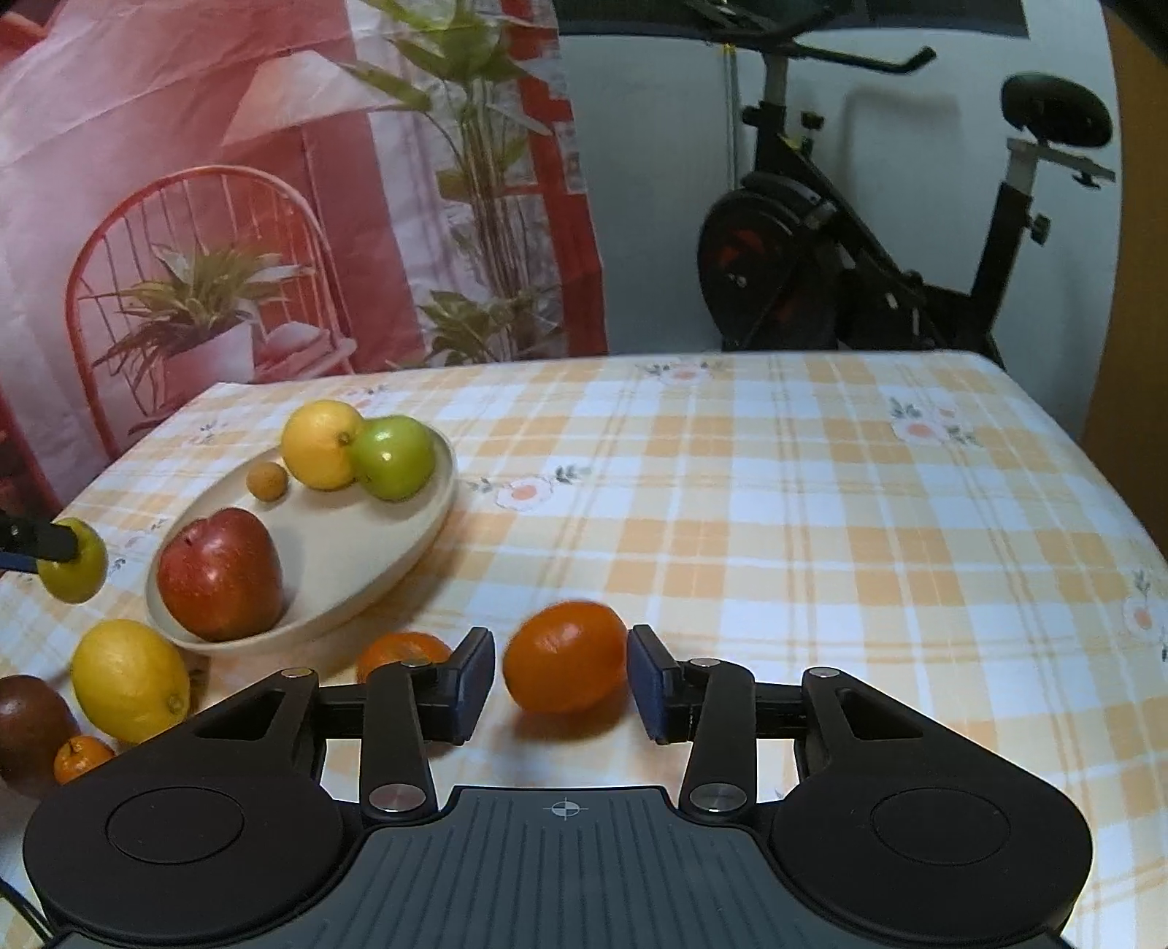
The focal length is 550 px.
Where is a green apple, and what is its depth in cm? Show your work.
Pixel: (391, 452)
Edges: (387, 416), (397, 501)
Apparent size = √((397 - 387)² + (501 - 416)²) = 86 px
Actual size ≈ 4.7 cm
Distance from the camera = focal length × actual size / apparent size = 550 × 4.7 / 86 = 30.1 cm
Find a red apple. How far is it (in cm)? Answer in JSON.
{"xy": [220, 581], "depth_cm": 19.0}
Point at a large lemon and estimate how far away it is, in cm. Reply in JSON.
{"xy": [318, 433], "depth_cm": 29.0}
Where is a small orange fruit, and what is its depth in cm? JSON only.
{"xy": [566, 657], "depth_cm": 13.5}
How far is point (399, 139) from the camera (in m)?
0.67
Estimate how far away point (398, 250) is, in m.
0.76
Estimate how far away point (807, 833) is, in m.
0.05
